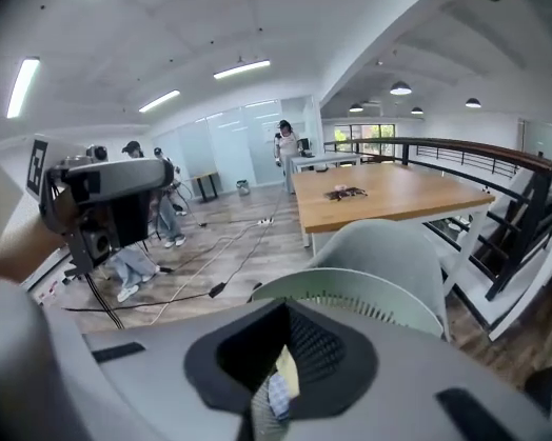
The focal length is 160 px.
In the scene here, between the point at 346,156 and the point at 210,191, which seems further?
the point at 210,191

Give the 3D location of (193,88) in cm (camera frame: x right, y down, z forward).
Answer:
(-232.1, -356.9, 341.0)

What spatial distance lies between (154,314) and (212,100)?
15.691 feet

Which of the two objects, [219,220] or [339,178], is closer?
[339,178]

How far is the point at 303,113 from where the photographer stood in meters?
3.857

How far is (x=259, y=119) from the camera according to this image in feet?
12.808

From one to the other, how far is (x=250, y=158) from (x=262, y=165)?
0.415 meters

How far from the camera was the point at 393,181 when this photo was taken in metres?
0.721

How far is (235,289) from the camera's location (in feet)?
4.512

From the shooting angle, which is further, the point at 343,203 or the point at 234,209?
the point at 234,209

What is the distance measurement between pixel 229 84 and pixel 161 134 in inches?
96.80

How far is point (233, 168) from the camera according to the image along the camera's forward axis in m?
4.503

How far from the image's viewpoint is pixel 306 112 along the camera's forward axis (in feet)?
12.562

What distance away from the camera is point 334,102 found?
13.993ft

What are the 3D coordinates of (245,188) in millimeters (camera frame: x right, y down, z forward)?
(-841, -879, 4387)

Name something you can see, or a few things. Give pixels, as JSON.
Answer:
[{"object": "yellow clothes", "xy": [290, 367]}, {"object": "checked cloth", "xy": [276, 399]}]

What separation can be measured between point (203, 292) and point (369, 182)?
1636mm

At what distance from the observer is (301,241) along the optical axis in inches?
72.98
